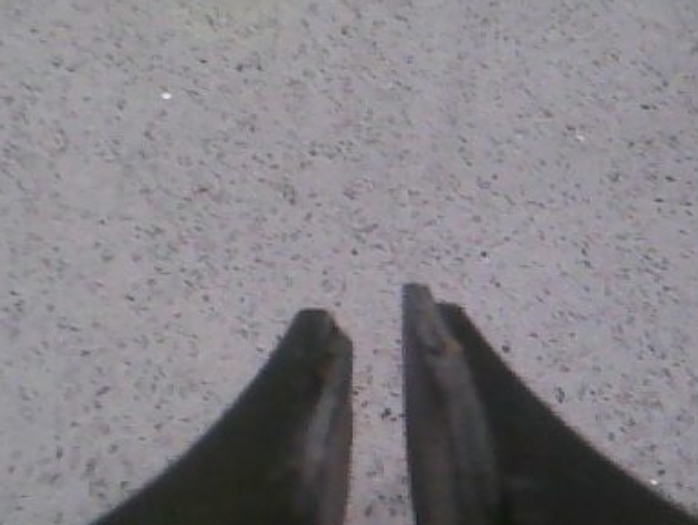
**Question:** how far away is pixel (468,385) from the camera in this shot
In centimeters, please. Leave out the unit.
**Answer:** 9.5

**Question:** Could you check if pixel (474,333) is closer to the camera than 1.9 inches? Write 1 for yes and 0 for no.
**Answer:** 0

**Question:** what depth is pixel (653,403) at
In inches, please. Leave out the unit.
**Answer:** 10.1

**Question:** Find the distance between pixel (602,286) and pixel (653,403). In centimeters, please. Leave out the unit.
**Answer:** 3.9

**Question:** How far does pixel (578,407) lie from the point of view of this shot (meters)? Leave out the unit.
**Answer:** 0.255

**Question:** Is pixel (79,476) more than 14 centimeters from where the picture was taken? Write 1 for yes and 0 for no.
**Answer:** 1

